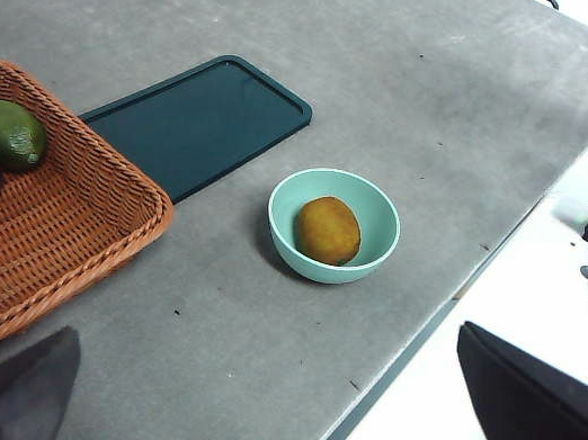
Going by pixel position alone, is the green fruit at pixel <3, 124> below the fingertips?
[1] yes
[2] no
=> 2
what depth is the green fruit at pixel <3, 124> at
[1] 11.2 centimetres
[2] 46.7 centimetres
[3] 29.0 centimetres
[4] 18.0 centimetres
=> 2
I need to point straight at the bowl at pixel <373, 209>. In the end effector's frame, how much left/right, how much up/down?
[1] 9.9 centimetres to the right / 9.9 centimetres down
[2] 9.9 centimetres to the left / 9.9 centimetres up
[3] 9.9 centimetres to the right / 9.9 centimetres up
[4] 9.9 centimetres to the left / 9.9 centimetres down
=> 1
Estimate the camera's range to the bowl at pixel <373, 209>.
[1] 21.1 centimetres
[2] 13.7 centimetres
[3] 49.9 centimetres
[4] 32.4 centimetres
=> 3
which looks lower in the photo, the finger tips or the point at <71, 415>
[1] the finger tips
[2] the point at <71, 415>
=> 2
